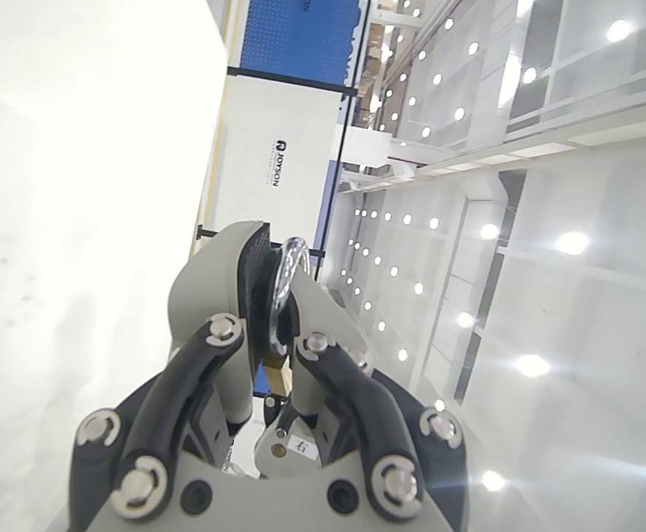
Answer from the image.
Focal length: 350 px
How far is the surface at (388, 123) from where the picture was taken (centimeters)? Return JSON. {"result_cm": 978}
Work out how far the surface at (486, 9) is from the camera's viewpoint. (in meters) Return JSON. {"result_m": 6.34}
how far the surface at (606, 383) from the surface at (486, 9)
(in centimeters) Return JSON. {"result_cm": 648}
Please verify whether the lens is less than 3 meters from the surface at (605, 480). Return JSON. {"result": false}
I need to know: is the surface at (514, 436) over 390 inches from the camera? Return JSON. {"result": false}
